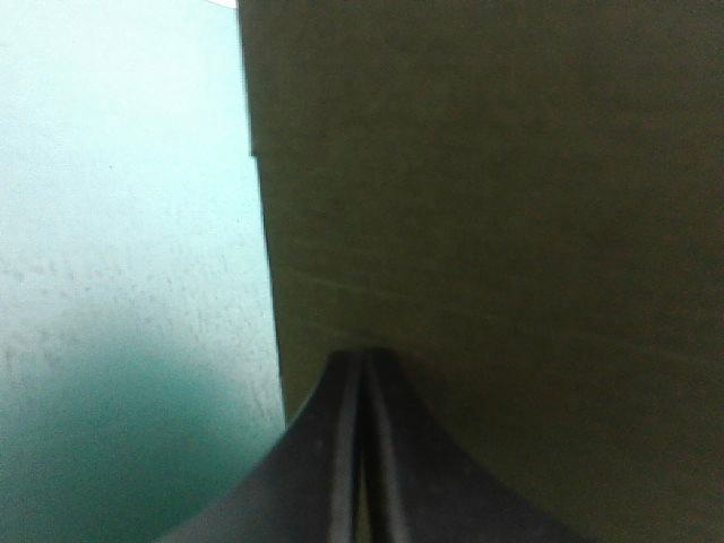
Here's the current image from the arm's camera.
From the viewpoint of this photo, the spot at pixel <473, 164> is 9.8 cm away.
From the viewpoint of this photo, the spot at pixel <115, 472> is 31.0 cm away.
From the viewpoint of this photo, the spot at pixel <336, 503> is 6.5 cm away.
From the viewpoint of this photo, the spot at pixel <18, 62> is 38.7 cm away.
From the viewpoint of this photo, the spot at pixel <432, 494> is 6.7 cm away.
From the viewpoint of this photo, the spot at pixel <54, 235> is 34.8 cm away.
